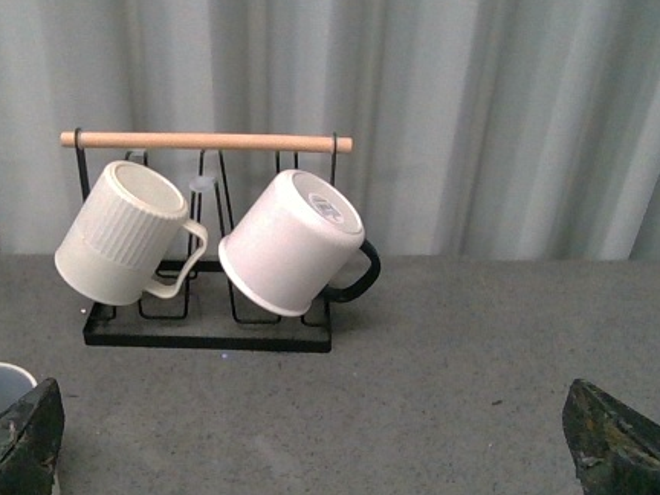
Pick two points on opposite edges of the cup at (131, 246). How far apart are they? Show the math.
Actual size ≈ 11.7 cm
Endpoints: (98, 302), (171, 183)
Size in pixels = sqrt((171 - 98)^2 + (302 - 183)^2) = 140 px
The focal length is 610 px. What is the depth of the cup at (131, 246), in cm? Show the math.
Distance from the camera = focal length * actual size / size in pixels = 610 * 11.7 / 140 = 51.0 cm
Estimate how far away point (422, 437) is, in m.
0.463
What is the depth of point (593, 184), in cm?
68.8
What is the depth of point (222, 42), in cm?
59.5
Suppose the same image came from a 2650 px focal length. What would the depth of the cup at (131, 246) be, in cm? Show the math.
Distance from the camera = focal length * actual size / size in pixels = 2650 * 11.7 / 140 = 221.5 cm
